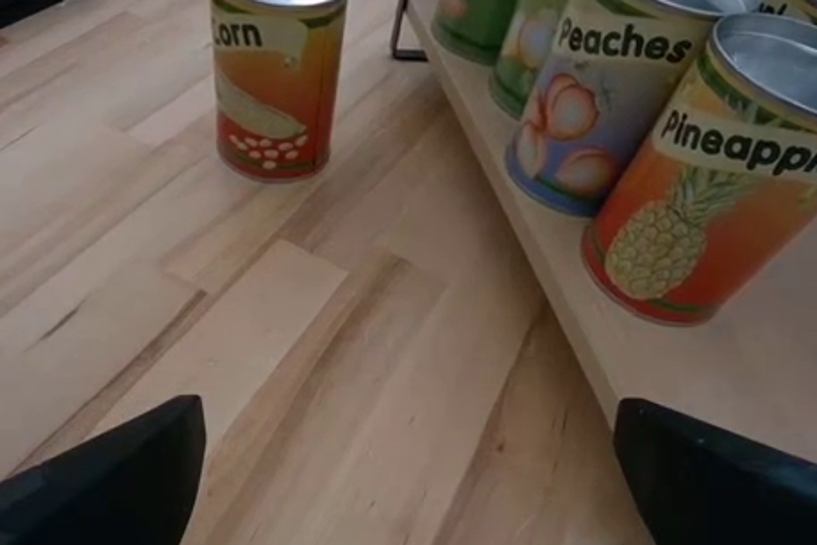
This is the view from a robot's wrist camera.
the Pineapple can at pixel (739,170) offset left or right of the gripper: 11 cm to the right.
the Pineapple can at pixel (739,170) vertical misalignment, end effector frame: 4 cm up.
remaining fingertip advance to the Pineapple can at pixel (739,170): 10 cm.
